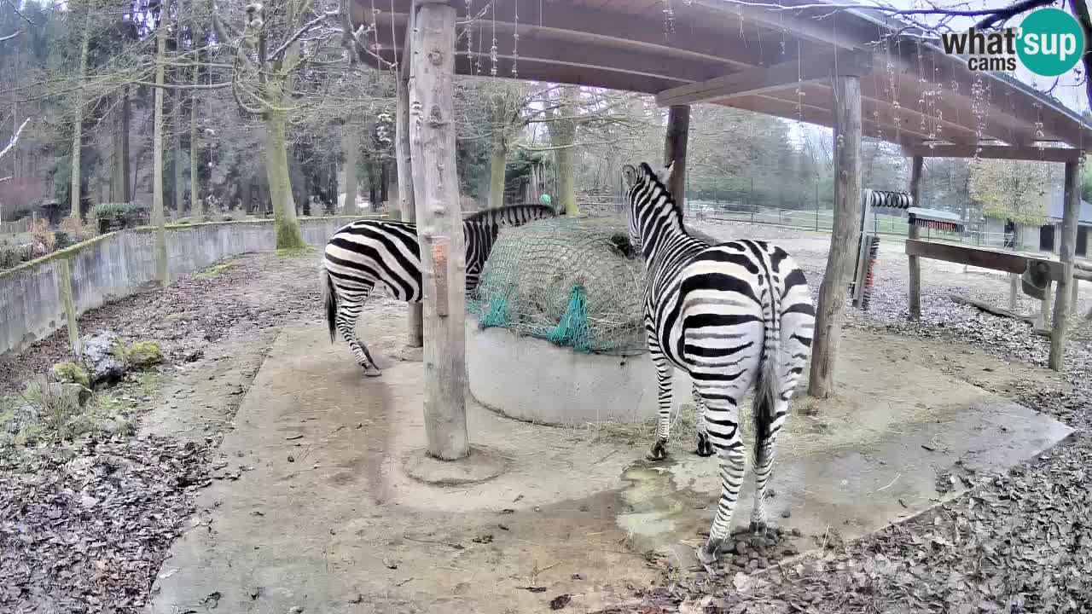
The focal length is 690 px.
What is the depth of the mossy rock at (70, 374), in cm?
702.3
